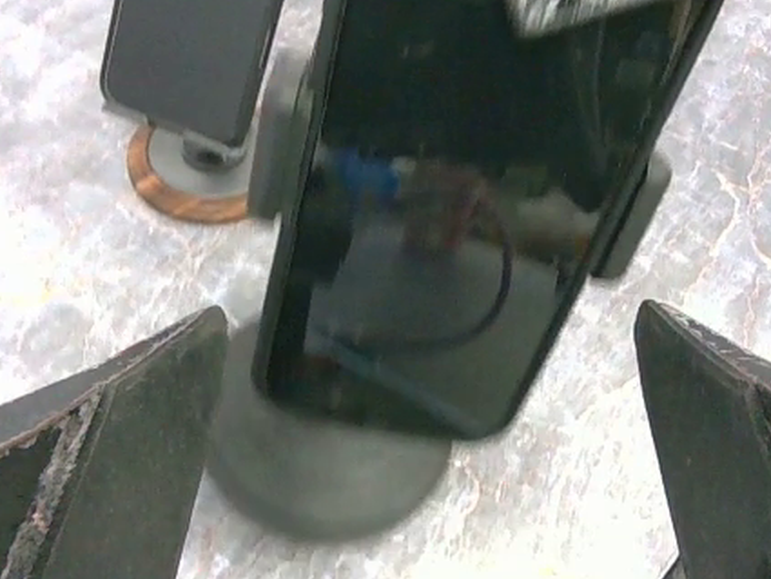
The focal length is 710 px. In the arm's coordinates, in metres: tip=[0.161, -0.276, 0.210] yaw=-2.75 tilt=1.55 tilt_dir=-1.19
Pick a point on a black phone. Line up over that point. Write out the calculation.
Black phone: pixel (485, 144)
Where the gripper would land: (343, 563)
Offset right in the image ~ 0.007 m
Offset up in the image ~ 0.031 m
Image right, in the arm's axes = (cos(yaw), sin(yaw)) = (cos(-2.75), sin(-2.75)) = (-0.924, -0.382)
Image up, in the arm's axes = (-sin(yaw), cos(yaw)) = (0.382, -0.924)
Move = offset right * image right + offset up * image up = 0.007 * (-0.924, -0.382) + 0.031 * (0.382, -0.924) = (0.005, -0.031) m
Goal = tip + move = (0.161, -0.276) + (0.005, -0.031) = (0.166, -0.307) m
Distance to move = sqrt(0.005**2 + (-0.031)**2) = 0.031 m
Lined up to begin with (within 0.02 m)? 0.031 >= 0.02, so no
